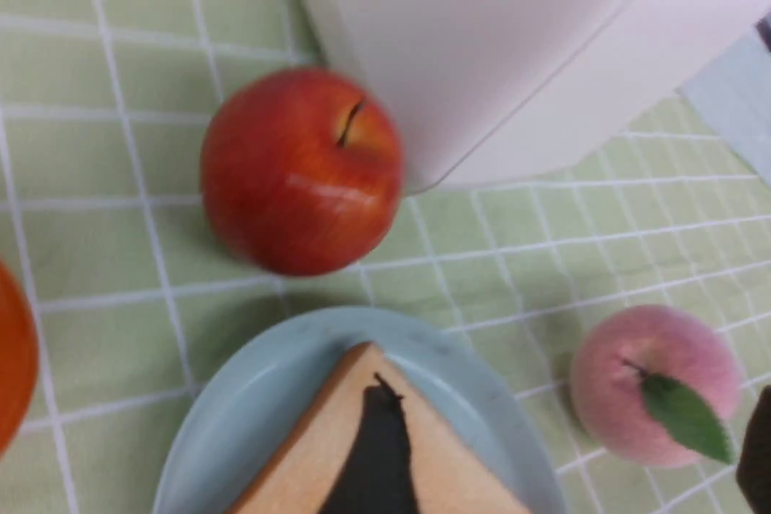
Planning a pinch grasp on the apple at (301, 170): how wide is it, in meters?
0.076 m
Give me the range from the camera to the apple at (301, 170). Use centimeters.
22.4 cm
